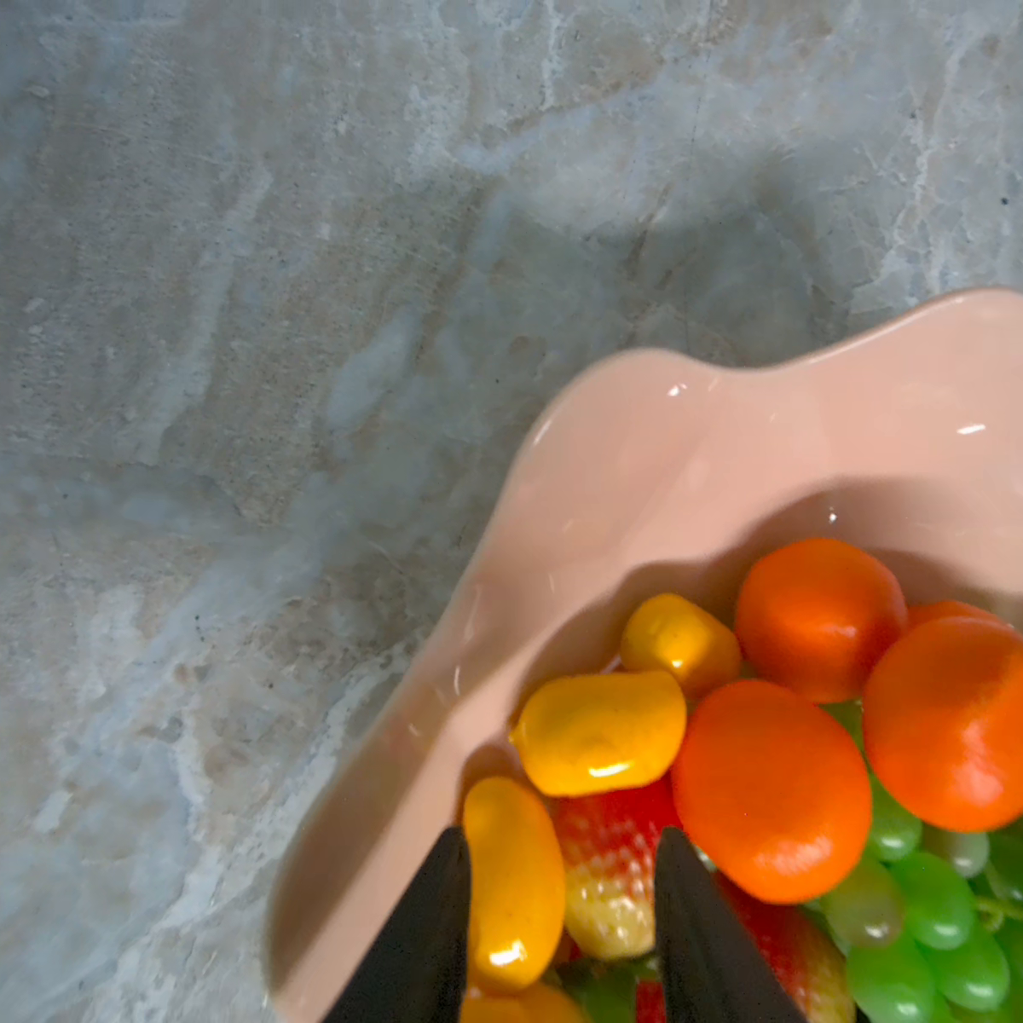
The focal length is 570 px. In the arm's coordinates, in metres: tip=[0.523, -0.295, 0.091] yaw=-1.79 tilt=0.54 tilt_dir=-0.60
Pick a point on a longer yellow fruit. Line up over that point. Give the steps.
Longer yellow fruit: pixel (599, 730)
Going straight down, the gripper lands at: (529, 771)
Error right in the picture ≈ 0.016 m
Error up in the picture ≈ 0.009 m
Picture right, in the arm's axes = (cos(yaw), sin(yaw)) = (cos(-1.79), sin(-1.79)) = (-0.217, -0.976)
Picture up, in the arm's axes = (-sin(yaw), cos(yaw)) = (0.976, -0.217)
Move = error right × picture right + error up × picture up = 0.016 × (-0.217, -0.976) + 0.009 × (0.976, -0.217) = (0.005, -0.018) m
Goal = tip + move = (0.523, -0.295) + (0.005, -0.018) = (0.528, -0.313) m
Distance to move = √(0.005² + (-0.018)²) = 0.019 m
Lined up before moving (within 0.02 m)? 0.019 < 0.02, so yes
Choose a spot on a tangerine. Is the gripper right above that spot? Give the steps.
Tangerine: pixel (770, 779)
Going straight down, the gripper lands at: (529, 771)
Error right in the picture ≈ 0.050 m
Error up in the picture ≈ 0.000 m
Picture right, in the arm's axes = (cos(yaw), sin(yaw)) = (cos(-1.79), sin(-1.79)) = (-0.217, -0.976)
Picture up, in the arm's axes = (-sin(yaw), cos(yaw)) = (0.976, -0.217)
Move = error right × picture right + error up × picture up = 0.050 × (-0.217, -0.976) + 0.000 × (0.976, -0.217) = (-0.011, -0.049) m
Goal = tip + move = (0.523, -0.295) + (-0.011, -0.049) = (0.512, -0.344) m
Distance to move = √((-0.011)² + (-0.049)²) = 0.050 m
Lined up (within 0.02 m)? 0.050 ≥ 0.02, so no
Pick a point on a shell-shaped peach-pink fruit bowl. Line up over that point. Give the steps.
Shell-shaped peach-pink fruit bowl: pixel (889, 442)
Going straight down, the gripper lands at: (529, 771)
Error right in the picture ≈ 0.093 m
Error up in the picture ≈ 0.071 m
Picture right, in the arm's axes = (cos(yaw), sin(yaw)) = (cos(-1.79), sin(-1.79)) = (-0.217, -0.976)
Picture up, in the arm's axes = (-sin(yaw), cos(yaw)) = (0.976, -0.217)
Move = error right × picture right + error up × picture up = 0.093 × (-0.217, -0.976) + 0.071 × (0.976, -0.217) = (0.049, -0.106) m
Goal = tip + move = (0.523, -0.295) + (0.049, -0.106) = (0.572, -0.401) m
Distance to move = √(0.049² + (-0.106)²) = 0.117 m
Lined up before moving (within 0.02 m)? 0.117 ≥ 0.02, so no
